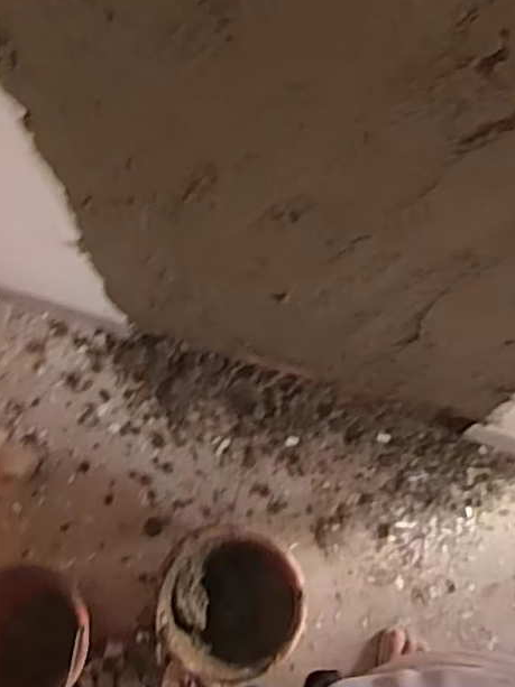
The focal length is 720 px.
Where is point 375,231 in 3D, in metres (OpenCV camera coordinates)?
(0.141, -0.135, 0.873)

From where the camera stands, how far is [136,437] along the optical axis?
1.464 metres

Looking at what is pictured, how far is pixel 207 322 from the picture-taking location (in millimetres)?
1297

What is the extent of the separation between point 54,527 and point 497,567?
2.817ft

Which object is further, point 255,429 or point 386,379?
point 255,429

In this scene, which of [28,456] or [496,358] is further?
[28,456]

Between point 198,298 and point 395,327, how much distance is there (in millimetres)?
325

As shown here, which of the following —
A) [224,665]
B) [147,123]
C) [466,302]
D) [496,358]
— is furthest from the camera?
[224,665]

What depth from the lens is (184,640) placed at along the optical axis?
1185mm

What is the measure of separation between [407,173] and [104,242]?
541mm

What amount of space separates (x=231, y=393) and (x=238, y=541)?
32.8 centimetres

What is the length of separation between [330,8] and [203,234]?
0.476 m

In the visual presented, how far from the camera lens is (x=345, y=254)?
95.6cm

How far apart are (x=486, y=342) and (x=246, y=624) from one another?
0.617m

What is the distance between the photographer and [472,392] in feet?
4.060

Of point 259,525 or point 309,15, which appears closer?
point 309,15

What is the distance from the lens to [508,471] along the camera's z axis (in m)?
1.443

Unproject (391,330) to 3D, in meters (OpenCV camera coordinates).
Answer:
(0.204, -0.020, 1.113)

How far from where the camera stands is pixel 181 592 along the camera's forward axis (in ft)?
4.033

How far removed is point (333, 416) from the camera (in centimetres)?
148.9

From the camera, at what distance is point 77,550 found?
4.546 feet

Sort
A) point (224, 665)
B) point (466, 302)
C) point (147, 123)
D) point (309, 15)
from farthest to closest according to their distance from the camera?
point (224, 665)
point (466, 302)
point (147, 123)
point (309, 15)

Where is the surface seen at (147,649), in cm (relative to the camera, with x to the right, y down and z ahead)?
(-20.2, 56.3, 130.5)
